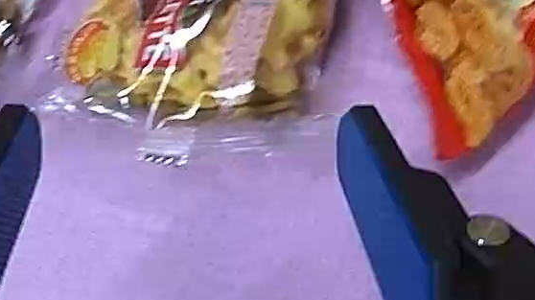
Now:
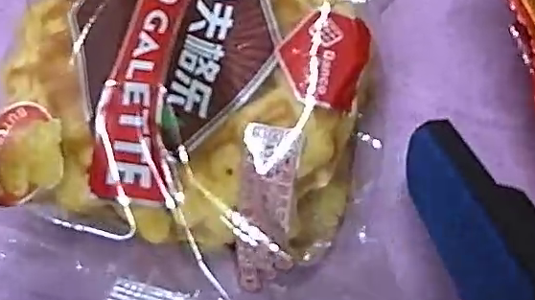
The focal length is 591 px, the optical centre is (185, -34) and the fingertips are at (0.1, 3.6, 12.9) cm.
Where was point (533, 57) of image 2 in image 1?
[393, 6]
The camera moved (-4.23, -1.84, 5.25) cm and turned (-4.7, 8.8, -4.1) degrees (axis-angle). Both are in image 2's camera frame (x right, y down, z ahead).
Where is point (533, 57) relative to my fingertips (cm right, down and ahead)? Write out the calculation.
Match in image 1: (393, 6)
Lens distortion: too large to triangulate
Depth by eye ≈ 10.9 cm
Right of the camera ≈ 7.4 cm
Down from the camera ≈ 1.9 cm
Offset = (right, down, depth) - fingertips = (7.4, 1.9, 10.9) - (0.1, 3.6, 12.9) = (7.3, -1.7, -2.0) cm
Between the fingers? no
